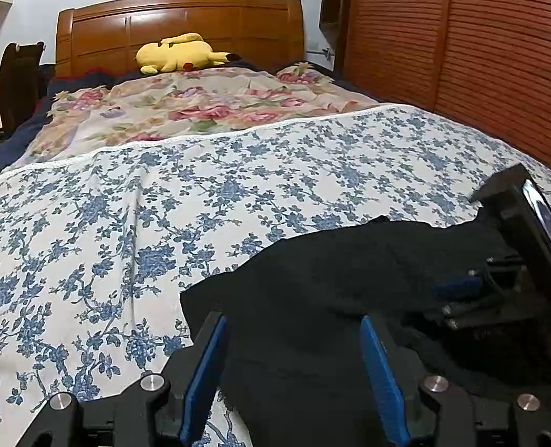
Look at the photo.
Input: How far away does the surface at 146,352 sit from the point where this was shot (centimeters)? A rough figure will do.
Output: Close to 24 centimeters.
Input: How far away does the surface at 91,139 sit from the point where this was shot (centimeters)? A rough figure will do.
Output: Close to 73 centimeters.
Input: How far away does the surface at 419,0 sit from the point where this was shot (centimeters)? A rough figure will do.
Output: Close to 102 centimeters.
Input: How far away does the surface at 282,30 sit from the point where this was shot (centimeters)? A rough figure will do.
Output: Close to 174 centimeters.
